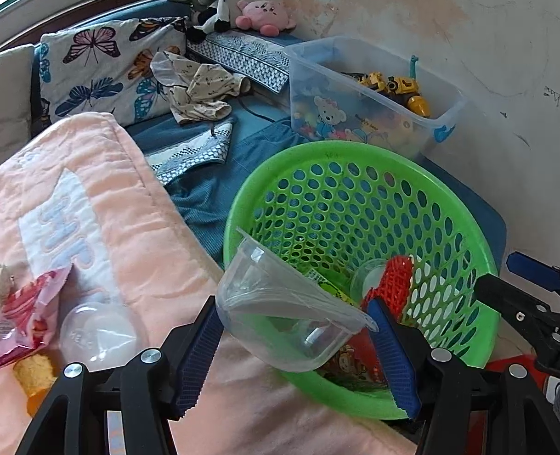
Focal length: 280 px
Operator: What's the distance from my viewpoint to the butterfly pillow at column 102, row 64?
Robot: 70.7 centimeters
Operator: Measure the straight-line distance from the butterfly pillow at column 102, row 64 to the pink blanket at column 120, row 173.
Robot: 80.7 centimeters
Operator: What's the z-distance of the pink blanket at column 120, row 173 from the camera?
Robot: 26.0 centimeters
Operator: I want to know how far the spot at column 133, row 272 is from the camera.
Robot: 20.0 centimeters
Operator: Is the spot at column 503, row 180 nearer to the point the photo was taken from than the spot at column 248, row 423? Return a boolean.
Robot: False
